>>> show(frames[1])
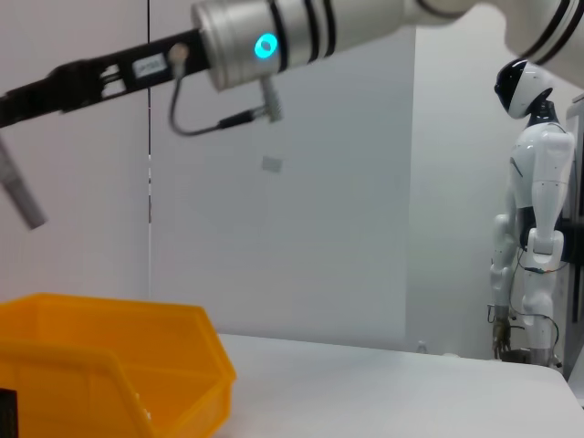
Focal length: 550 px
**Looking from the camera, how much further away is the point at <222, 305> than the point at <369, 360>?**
~12.6 cm.

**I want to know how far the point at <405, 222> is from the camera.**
~80.1 cm.

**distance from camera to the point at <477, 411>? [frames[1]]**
~59.4 cm.

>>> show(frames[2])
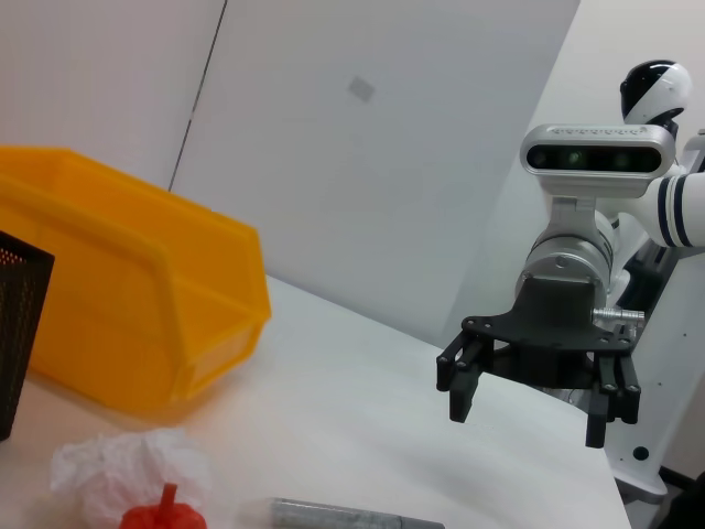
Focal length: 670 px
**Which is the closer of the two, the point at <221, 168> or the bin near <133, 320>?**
The bin near <133, 320>.

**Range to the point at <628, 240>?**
~182.6 cm.

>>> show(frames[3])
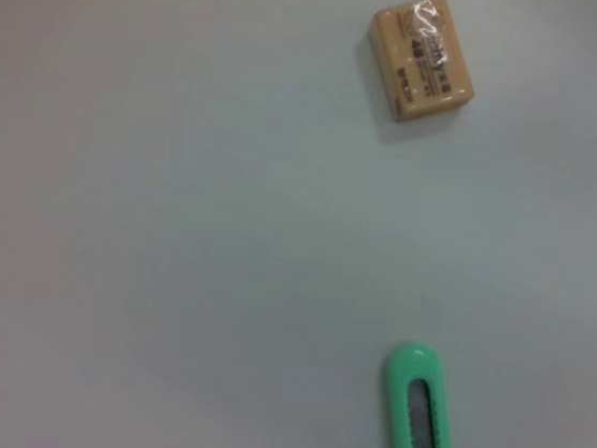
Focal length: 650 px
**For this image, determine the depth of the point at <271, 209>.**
~19.9 cm.

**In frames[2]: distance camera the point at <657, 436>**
~201.6 cm.

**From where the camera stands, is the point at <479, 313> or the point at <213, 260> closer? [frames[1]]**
The point at <213, 260>.

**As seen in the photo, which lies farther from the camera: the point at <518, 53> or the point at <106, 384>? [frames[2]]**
The point at <518, 53>.

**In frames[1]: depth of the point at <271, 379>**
~67.7 cm.

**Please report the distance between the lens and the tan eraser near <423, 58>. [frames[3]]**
~19.7 cm.

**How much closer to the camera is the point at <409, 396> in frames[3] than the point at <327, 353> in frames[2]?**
49.5 cm.

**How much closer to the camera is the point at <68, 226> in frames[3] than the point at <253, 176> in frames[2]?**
67.9 cm.

